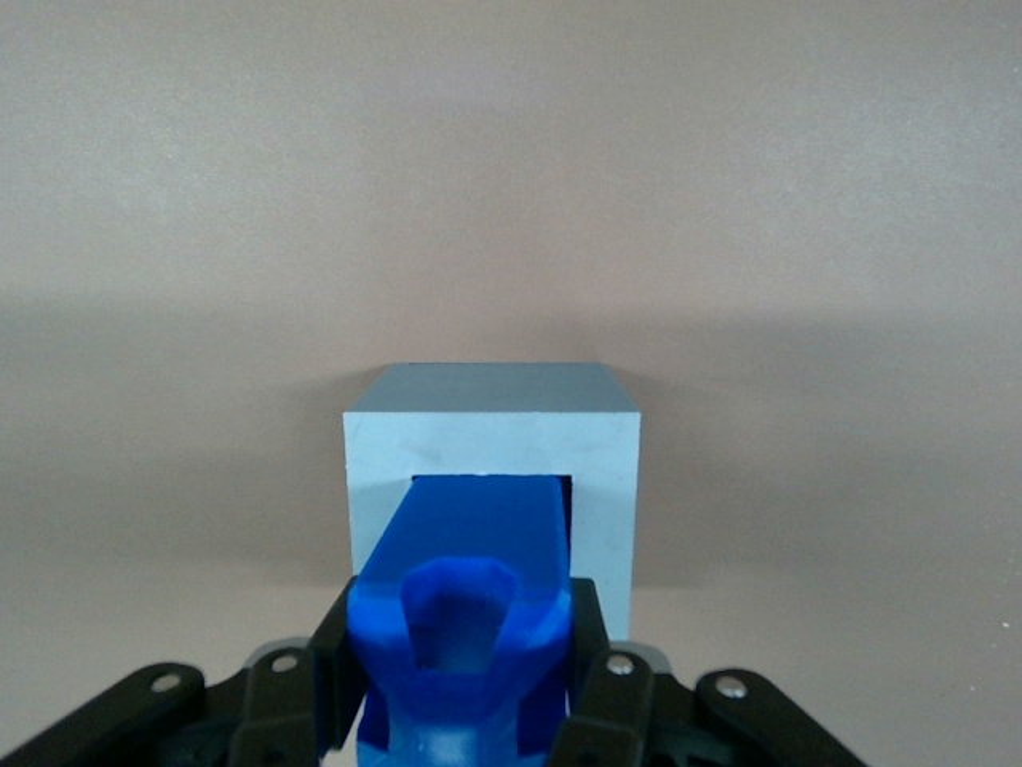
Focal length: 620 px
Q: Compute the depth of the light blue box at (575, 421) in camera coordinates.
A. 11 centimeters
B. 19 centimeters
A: B
